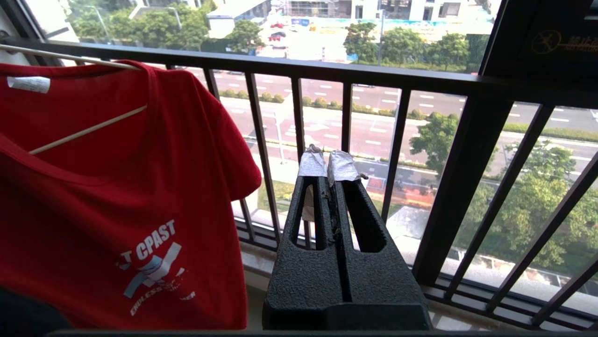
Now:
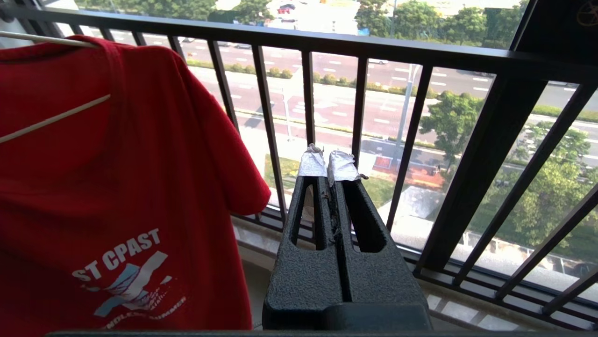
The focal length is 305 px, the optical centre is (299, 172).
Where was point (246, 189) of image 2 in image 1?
moved
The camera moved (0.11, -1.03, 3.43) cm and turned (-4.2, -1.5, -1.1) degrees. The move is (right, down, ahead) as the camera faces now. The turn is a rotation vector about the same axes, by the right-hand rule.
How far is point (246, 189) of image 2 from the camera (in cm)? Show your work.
Match in image 1: it moved, so can't triangulate
Estimated depth: about 42.5 cm
